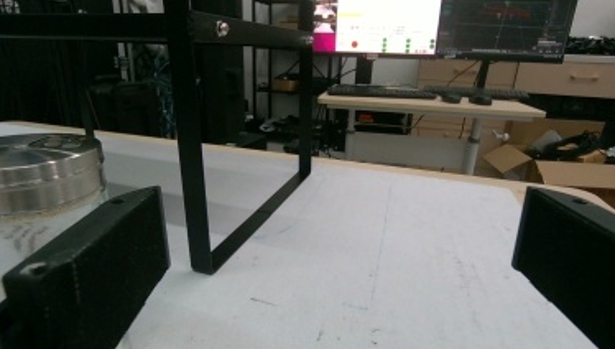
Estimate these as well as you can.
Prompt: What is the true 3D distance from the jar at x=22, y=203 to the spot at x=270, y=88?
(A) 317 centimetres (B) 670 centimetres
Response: (A)

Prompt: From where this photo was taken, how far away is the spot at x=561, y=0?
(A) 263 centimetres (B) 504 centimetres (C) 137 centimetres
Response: (C)

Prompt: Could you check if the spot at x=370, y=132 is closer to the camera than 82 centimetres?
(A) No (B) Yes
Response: (A)

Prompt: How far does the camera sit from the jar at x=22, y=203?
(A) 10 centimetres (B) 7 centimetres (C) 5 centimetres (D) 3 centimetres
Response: (A)

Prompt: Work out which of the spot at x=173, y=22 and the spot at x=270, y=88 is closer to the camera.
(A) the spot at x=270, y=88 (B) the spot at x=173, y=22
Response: (B)

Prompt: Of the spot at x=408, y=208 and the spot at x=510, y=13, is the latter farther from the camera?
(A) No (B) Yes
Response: (B)

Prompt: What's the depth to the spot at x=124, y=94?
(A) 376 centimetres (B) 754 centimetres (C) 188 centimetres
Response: (C)

